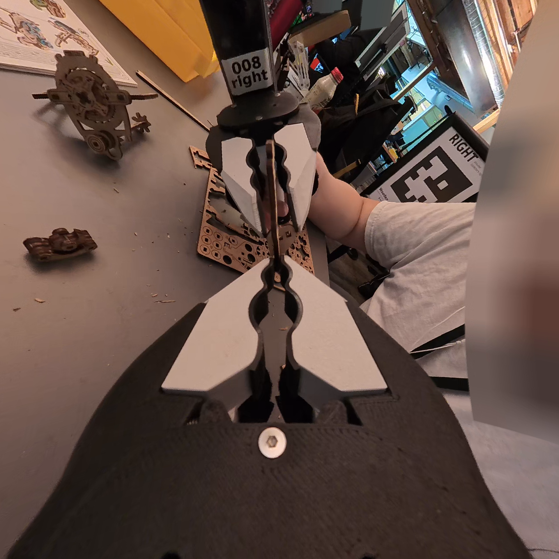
Question: please estimate depth for the spot at pixel (290, 117)
Answer: around 19.4 centimeters

Question: please estimate depth for the spot at pixel (491, 88)
Answer: around 476.0 centimeters

Question: please estimate depth for the spot at pixel (368, 285)
Answer: around 225.5 centimeters

Question: please estimate depth for the spot at pixel (351, 106)
Answer: around 124.4 centimeters

Question: please estimate depth for the spot at pixel (26, 59)
Answer: around 18.7 centimeters

Question: please estimate depth for the spot at pixel (325, 478)
Answer: around 4.5 centimeters

Question: Checking: how far is the spot at pixel (88, 342) from my camera right now?
Answer: around 13.7 centimeters

